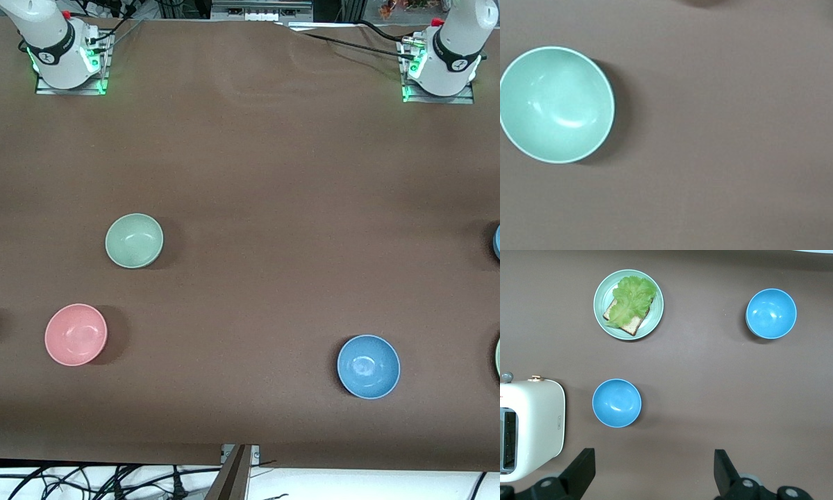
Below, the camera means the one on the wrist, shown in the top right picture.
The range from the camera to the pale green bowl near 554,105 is 23.0 inches.
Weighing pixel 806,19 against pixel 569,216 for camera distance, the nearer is pixel 806,19.
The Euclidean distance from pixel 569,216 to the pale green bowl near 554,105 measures 5.7 inches.
